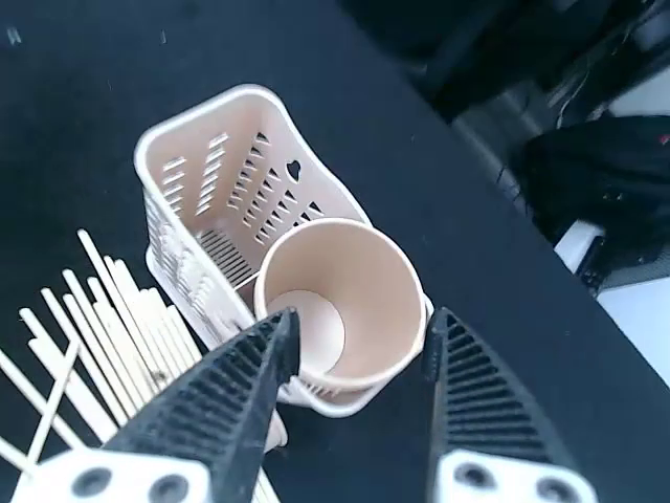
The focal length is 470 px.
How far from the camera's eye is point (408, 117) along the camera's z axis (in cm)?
42.9

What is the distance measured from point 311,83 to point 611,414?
0.391 meters

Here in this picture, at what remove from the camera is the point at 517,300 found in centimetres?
42.0

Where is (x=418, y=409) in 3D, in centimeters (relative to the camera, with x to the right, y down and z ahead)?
(7.0, 12.8, 37.3)

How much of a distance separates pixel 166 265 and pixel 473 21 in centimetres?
54.0

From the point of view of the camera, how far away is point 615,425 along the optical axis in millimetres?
420

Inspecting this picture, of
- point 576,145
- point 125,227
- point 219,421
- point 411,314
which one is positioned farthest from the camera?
point 576,145

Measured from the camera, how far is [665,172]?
0.777 m

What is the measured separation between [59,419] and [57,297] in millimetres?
76

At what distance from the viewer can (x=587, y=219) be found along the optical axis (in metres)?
0.892

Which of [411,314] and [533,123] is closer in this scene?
[411,314]

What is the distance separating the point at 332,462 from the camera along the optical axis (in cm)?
34.2

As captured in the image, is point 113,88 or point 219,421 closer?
point 219,421

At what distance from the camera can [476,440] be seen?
0.084 m

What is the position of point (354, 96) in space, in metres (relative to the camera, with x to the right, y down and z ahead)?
(0.022, -0.129, 0.416)

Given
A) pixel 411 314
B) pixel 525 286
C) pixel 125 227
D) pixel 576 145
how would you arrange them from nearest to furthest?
pixel 411 314 → pixel 125 227 → pixel 525 286 → pixel 576 145

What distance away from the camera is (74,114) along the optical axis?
34.1 cm

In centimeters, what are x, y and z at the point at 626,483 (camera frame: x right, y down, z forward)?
(25.7, 20.6, 40.9)

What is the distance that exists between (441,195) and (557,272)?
0.133 meters

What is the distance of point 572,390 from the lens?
41.5cm

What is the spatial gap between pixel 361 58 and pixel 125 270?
271mm

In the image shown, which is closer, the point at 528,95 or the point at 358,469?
the point at 358,469

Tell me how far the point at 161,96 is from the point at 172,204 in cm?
13.9
